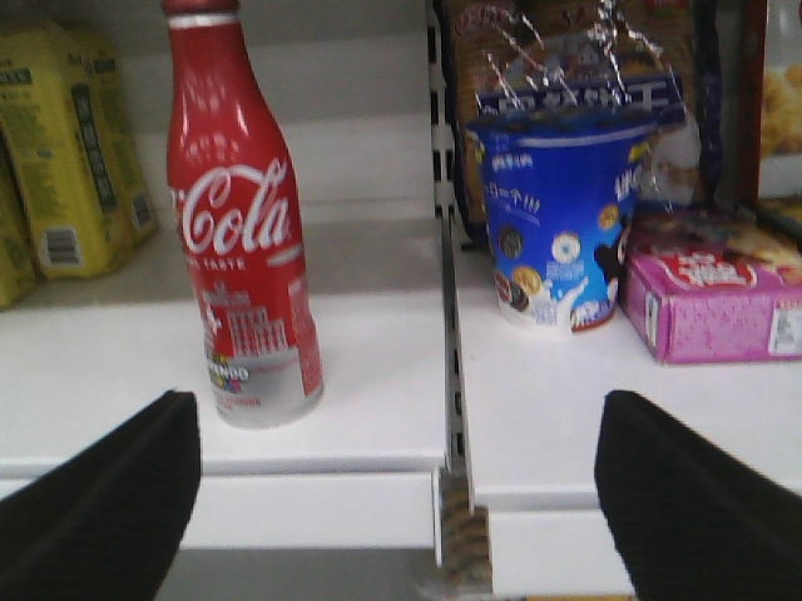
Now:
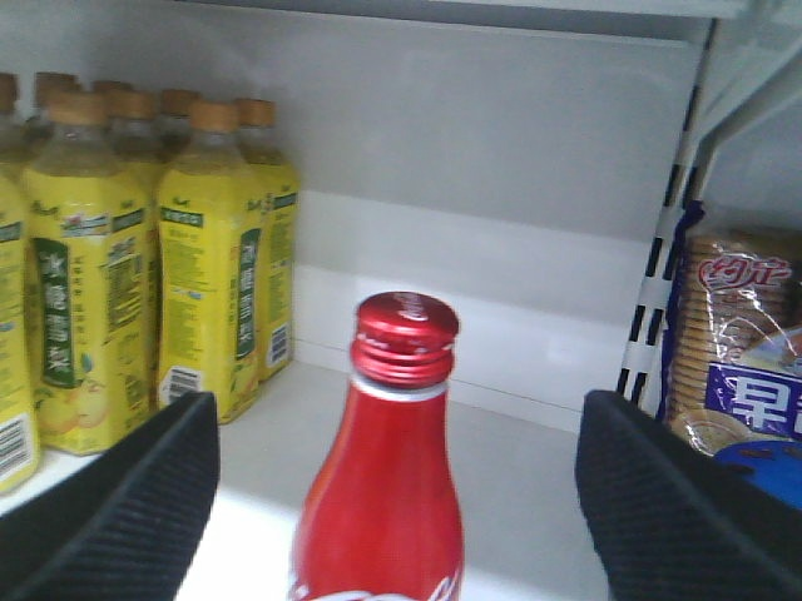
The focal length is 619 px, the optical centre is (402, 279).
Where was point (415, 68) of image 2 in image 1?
out of view
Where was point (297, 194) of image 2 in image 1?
[115, 61]
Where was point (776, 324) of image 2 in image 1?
[516, 47]
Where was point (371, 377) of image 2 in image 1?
[180, 10]
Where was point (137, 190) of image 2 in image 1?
out of view
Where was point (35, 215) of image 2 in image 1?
out of view
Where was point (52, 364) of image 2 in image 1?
out of view
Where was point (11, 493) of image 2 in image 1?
out of view
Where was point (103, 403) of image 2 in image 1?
out of view
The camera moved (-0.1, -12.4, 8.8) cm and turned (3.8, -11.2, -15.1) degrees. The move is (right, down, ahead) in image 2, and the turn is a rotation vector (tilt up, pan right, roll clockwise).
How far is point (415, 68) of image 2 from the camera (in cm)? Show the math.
Match in image 1: out of view, so can't triangulate
Depth by eye ≈ 45.9 cm
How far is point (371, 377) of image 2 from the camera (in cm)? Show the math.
Match in image 1: (180, 10)
Lens distortion: small
Corrected for the turn = (180, 10) rotated by (-3.8, 11.2, 15.1) degrees = (378, 36)
Parallax in y = 36 − 377 = -341 px
Pixels from centre = 36 − 279 = -243 px
Depth = (focal length × move down − pixels from centre × move ahead) ÷ parallax = (619 × (-12.4) − (-243) × 8.8) ÷ (-341) = (-7675.6 − (-2138.4)) ÷ (-341) = -5537.2 ÷ (-341) = 16.2 cm
